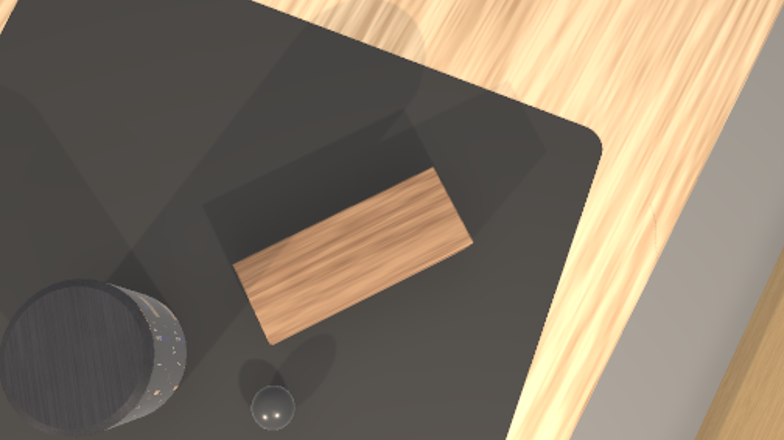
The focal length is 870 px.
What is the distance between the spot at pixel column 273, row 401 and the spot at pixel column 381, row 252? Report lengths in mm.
104 millimeters
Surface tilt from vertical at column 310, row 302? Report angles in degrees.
90°
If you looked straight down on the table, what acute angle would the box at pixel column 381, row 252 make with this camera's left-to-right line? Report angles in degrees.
27°
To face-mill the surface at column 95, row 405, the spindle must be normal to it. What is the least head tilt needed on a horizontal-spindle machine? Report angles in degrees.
90°
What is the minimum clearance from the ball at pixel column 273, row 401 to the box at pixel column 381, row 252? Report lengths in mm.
23 millimeters
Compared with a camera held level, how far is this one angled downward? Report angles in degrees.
80°
